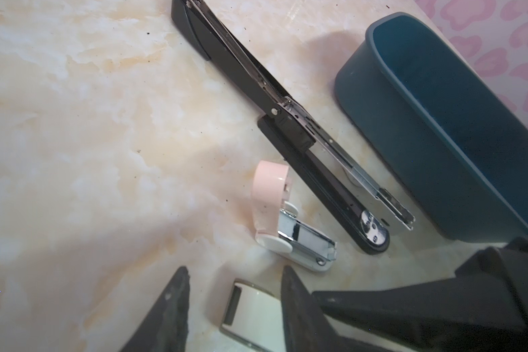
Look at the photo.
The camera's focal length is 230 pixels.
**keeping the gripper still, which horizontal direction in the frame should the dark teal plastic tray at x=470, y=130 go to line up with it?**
left

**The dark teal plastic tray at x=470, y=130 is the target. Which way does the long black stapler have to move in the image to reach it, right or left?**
right

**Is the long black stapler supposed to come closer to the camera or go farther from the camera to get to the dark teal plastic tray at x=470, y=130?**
farther

